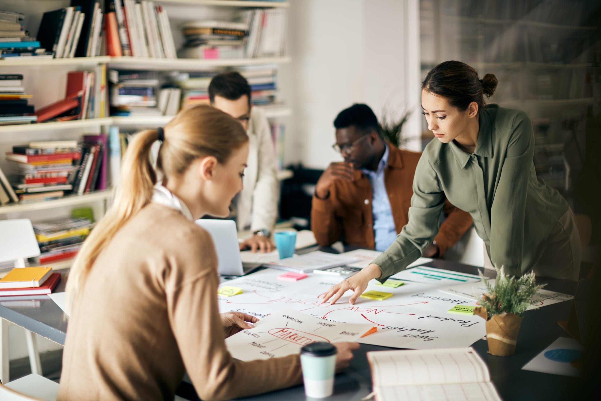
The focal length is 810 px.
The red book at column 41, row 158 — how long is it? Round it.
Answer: 0.3 m.
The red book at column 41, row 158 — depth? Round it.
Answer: 3.5 m.
